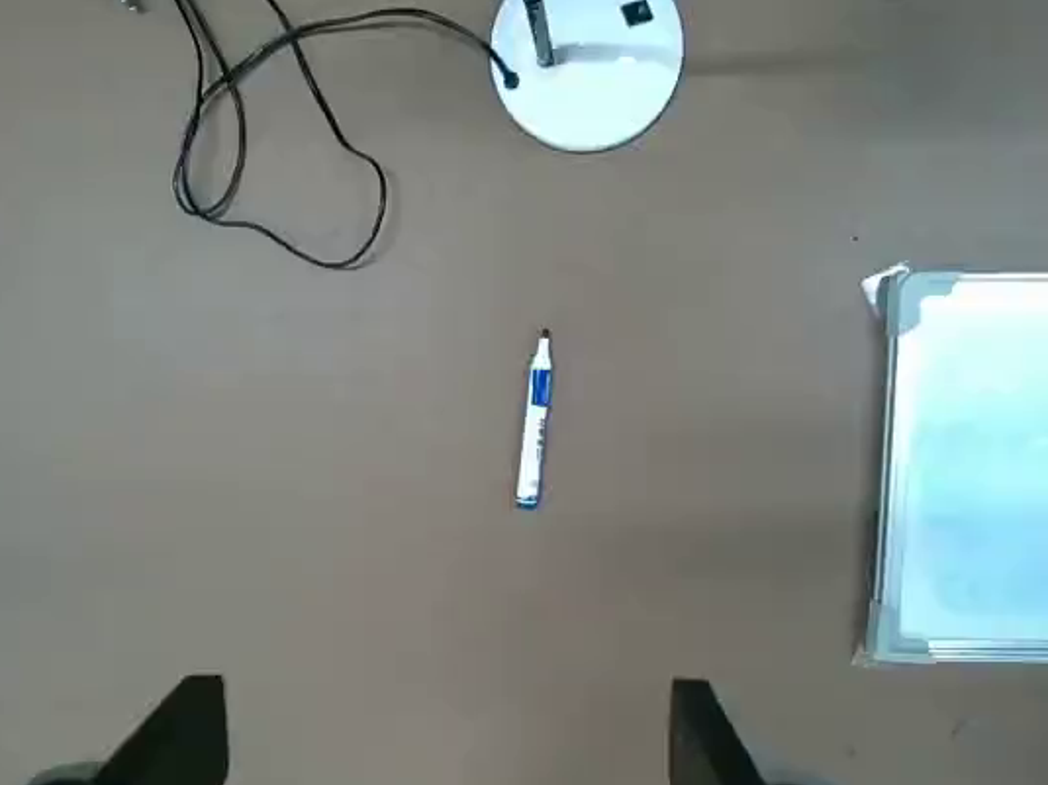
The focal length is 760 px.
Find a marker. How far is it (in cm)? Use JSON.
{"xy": [539, 369], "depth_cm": 57.5}
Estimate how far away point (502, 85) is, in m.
0.56
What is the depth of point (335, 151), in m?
0.58
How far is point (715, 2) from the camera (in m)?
0.55
